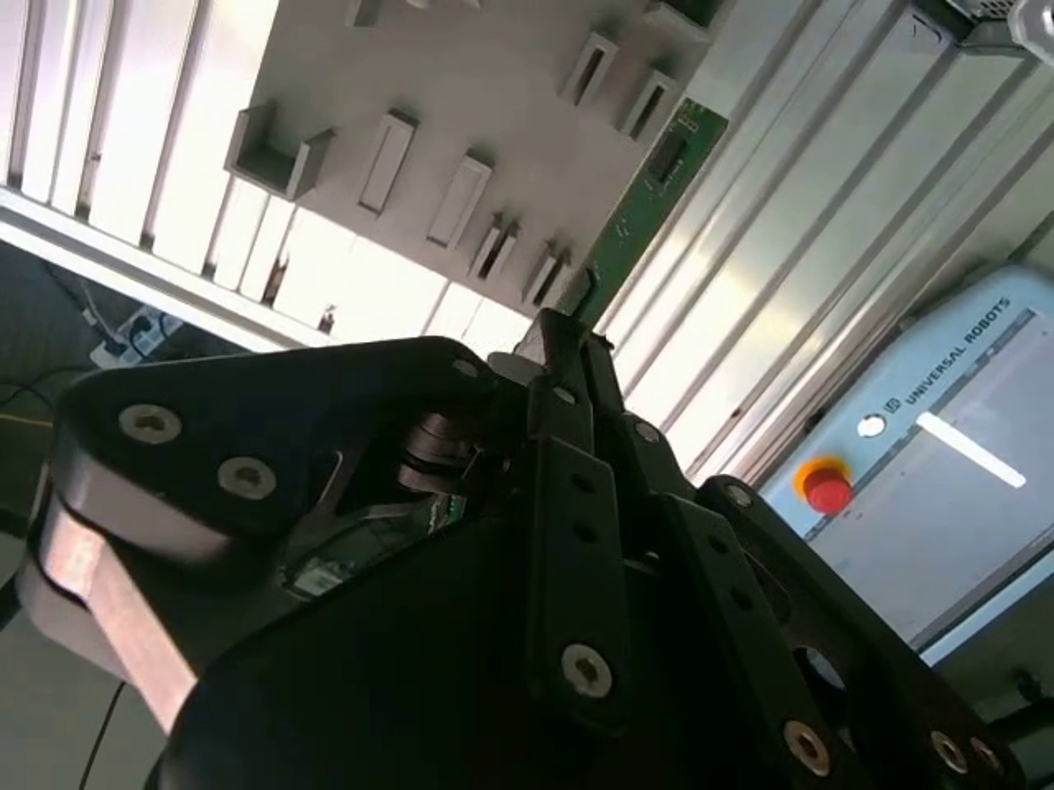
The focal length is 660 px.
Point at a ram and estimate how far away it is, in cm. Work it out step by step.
Position in the image: (651, 188)
Edge pixels: (572, 312), (708, 109)
Span in the image = sqrt((708 - 572)^2 + (312 - 109)^2) = 244 px
Real span ≈ 6.0 cm
Distance from the camera = focal length * real span / span in the image = 660 * 6.0 / 244 = 16.2 cm
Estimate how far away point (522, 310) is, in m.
0.413
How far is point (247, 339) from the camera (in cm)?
43.4
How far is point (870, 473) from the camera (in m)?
0.438
